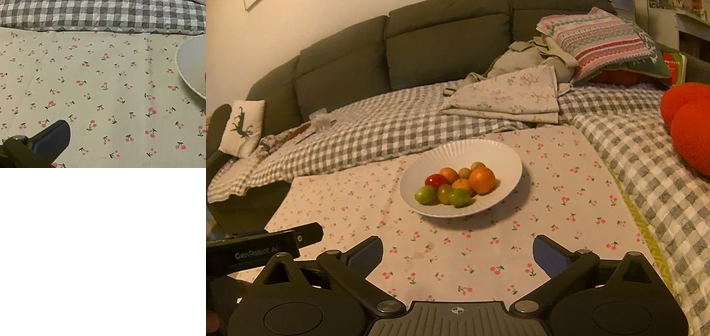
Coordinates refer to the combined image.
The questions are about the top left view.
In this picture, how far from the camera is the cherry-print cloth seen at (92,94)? 373 millimeters
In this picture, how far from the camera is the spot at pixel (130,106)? 349 millimeters
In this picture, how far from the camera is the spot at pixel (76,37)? 501 millimeters
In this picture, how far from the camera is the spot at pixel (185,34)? 483 millimeters
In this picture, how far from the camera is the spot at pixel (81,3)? 515 millimeters
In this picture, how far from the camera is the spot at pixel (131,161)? 279 millimeters
